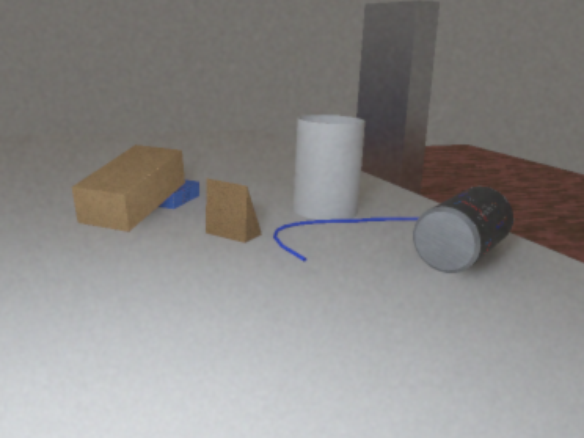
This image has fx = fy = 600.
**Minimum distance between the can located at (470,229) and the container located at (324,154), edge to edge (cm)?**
12 cm

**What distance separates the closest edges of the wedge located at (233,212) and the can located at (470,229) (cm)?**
17 cm

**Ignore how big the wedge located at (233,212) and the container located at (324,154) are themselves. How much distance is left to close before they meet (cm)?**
9 cm

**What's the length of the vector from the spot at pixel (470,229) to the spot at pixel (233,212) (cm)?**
24 cm

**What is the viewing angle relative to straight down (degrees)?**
73°

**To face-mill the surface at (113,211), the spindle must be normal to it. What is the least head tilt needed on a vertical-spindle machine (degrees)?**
78°

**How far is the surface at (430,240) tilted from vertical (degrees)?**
0°

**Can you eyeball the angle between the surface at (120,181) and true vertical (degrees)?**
78°

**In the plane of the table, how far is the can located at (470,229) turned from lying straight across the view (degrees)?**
56°

